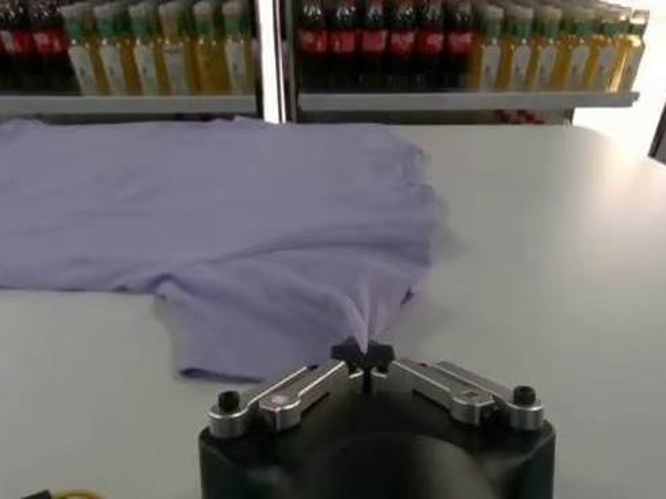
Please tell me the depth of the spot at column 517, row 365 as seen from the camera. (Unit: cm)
~28.3 cm

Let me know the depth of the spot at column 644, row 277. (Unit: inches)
~14.5 in

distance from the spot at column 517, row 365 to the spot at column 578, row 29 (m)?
~1.045 m

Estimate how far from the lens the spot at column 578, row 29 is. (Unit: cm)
~101.3 cm

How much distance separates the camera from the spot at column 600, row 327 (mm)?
~313 mm

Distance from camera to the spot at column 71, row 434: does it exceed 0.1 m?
yes

